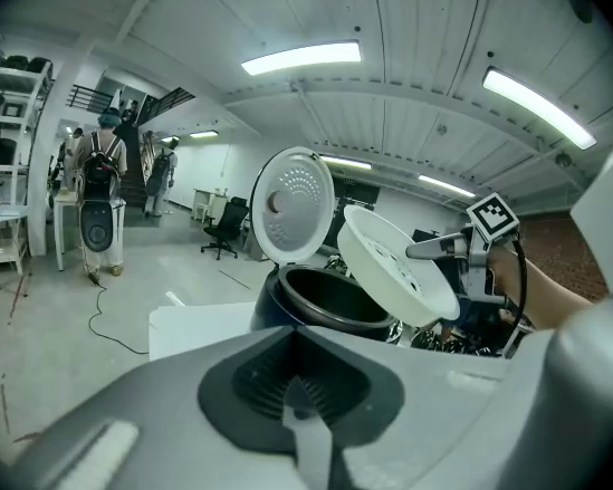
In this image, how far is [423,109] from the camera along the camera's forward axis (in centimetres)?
160.2

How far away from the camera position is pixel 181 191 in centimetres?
421.4

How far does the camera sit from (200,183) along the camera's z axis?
13.036 ft

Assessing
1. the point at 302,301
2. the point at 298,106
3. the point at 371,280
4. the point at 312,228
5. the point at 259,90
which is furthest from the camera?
the point at 298,106

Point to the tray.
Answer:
(391, 269)

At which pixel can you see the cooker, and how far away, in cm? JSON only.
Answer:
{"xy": [319, 296], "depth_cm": 39.8}

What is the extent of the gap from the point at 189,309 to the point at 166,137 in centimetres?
629.9

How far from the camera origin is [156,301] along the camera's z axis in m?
1.17

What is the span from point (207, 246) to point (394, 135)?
3.81 metres

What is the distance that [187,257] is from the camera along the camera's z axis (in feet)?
7.18

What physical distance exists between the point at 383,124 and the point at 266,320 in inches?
125.21

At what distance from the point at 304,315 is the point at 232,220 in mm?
3041

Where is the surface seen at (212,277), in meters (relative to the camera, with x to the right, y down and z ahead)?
(-1.213, 0.428, 1.983)

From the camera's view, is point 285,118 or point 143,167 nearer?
point 285,118

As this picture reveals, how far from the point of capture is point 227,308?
1.563 ft

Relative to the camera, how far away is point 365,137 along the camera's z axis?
2872mm

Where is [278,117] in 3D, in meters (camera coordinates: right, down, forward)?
(-0.518, -2.552, 2.865)

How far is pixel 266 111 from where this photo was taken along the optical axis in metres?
2.66

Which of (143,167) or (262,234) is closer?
(262,234)
